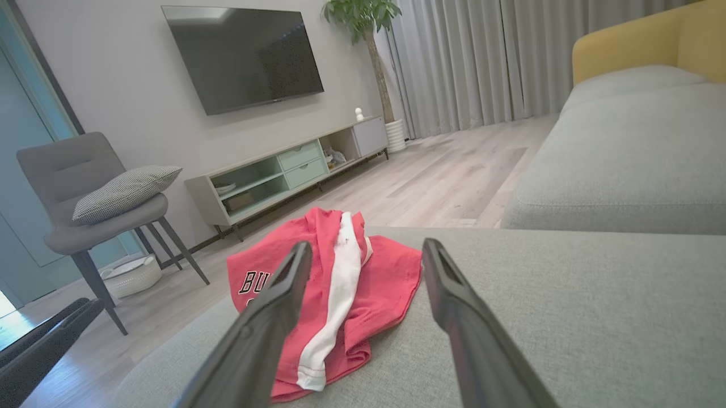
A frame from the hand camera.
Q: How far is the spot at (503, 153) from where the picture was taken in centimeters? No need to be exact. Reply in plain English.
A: About 202 cm from the camera.
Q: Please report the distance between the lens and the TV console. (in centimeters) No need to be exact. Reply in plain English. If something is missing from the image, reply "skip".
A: About 213 cm.
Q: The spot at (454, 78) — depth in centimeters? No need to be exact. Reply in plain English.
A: The depth is 322 cm.
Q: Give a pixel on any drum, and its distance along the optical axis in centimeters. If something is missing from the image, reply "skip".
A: skip
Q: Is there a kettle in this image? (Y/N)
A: N
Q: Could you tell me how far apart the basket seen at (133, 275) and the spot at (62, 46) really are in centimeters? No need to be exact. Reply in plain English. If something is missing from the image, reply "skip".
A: Around 132 cm, point to point.
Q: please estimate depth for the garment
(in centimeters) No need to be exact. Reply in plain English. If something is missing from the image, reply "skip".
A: Roughly 31 cm from the viewpoint.
